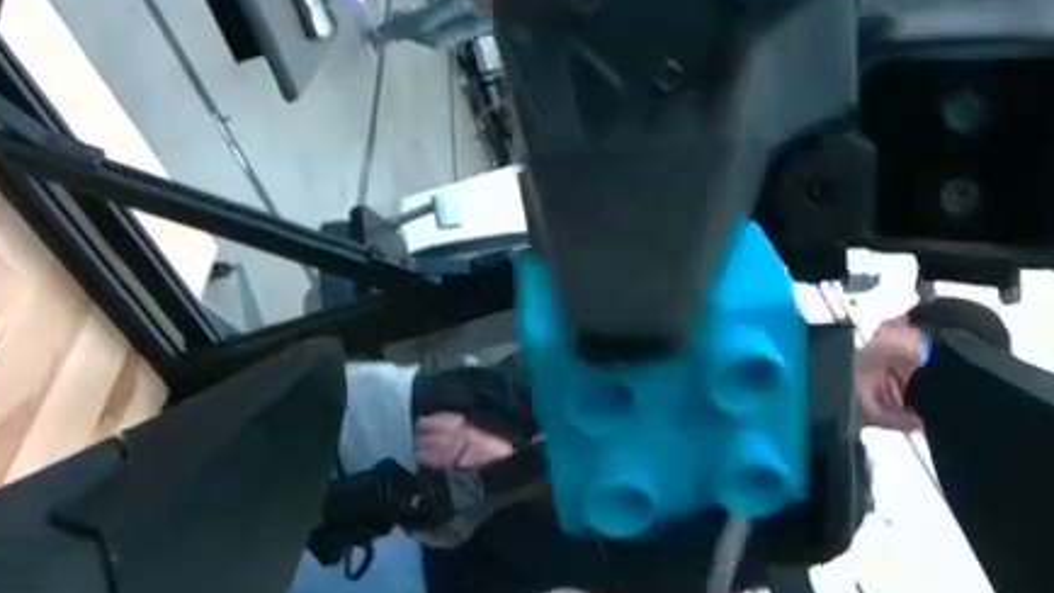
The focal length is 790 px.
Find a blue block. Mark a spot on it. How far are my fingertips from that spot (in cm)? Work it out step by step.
Where the fingertips would meet: pixel (631, 366), depth ≈ 11.0 cm
Blue block: pixel (678, 436), depth ≈ 9.2 cm
Ahead = object depth - fingertip depth = 9.2 - 11.0 = -1.8 cm
Right of the fingertips ≈ 0.4 cm
Down from the fingertips ≈ 0.5 cm
Total distance = √(ahead² + right² + down²) = √((-1.8)² + 0.4² + 0.5²) = 1.9 cm
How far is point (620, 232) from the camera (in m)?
0.09
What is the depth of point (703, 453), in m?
0.09
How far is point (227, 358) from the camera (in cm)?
62.1
